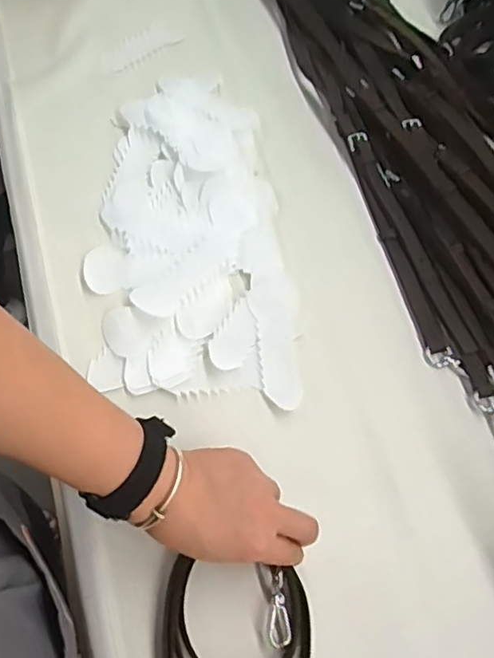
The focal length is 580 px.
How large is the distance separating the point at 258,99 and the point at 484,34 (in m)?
0.293

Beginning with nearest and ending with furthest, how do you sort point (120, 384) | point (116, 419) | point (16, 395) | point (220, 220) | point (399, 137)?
point (16, 395) → point (116, 419) → point (120, 384) → point (220, 220) → point (399, 137)

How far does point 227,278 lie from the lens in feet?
1.809

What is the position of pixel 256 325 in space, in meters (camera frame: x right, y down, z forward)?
(0.004, -0.003, 0.542)

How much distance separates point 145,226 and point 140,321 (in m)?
0.101

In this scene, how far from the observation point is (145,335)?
51.3cm

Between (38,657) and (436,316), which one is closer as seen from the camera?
(38,657)

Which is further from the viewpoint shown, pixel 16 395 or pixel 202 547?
pixel 202 547

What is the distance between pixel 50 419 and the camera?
1.055 feet

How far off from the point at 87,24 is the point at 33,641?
0.641 meters

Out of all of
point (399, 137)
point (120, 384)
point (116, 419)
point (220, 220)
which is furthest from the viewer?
point (399, 137)

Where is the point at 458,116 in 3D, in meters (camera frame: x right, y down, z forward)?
(0.215, -0.226, 0.652)

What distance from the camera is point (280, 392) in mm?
527

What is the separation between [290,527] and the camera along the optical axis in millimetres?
424

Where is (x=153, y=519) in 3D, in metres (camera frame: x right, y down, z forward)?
(-0.065, 0.127, 0.384)

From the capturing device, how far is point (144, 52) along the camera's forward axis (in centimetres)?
64.8

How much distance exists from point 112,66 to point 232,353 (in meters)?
0.367

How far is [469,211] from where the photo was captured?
61.7cm

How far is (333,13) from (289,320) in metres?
0.398

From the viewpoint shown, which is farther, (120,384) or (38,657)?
(120,384)

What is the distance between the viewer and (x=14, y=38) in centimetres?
62.2

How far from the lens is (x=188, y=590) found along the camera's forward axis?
0.434m

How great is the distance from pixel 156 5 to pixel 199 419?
1.650 feet
